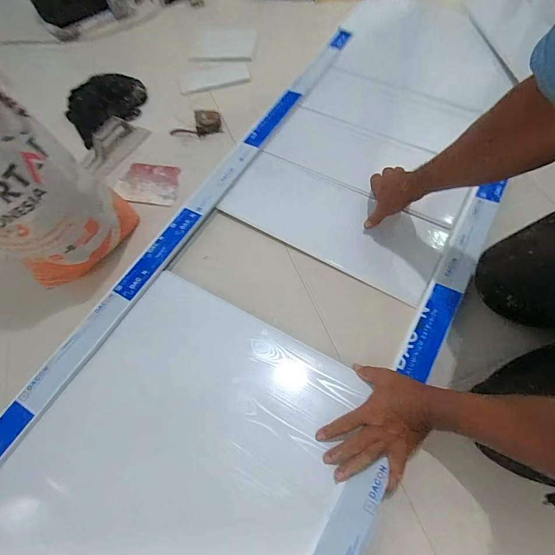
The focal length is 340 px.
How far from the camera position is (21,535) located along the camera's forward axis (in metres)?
0.50

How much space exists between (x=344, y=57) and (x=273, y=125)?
369 millimetres

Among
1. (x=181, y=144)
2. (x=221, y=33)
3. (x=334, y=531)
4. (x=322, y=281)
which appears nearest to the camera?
(x=334, y=531)

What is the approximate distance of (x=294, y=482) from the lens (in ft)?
1.68

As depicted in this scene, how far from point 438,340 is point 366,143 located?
0.56m

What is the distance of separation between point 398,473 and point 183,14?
1560 mm

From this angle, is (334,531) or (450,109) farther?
(450,109)

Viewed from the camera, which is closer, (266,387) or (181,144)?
(266,387)

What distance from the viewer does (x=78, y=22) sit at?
1.21m

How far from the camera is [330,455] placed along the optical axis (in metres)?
0.52

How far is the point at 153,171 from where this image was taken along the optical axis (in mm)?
879

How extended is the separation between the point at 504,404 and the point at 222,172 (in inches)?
27.80

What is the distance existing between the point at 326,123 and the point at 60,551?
102.5cm

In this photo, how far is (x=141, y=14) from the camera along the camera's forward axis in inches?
49.53

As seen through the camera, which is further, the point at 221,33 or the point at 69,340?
the point at 221,33

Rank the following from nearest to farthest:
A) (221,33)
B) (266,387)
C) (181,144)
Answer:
(266,387)
(181,144)
(221,33)

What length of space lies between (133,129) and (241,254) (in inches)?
20.27

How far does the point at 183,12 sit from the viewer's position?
4.125ft

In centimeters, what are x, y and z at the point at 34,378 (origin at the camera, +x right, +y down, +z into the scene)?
(-43.3, 17.9, 60.2)

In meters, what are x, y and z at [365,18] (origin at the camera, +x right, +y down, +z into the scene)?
(0.283, -0.837, 1.091)

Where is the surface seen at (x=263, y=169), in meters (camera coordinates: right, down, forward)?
(-0.034, -0.270, 0.843)

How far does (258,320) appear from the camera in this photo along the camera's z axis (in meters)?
0.65

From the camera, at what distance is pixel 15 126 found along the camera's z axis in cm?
48.3
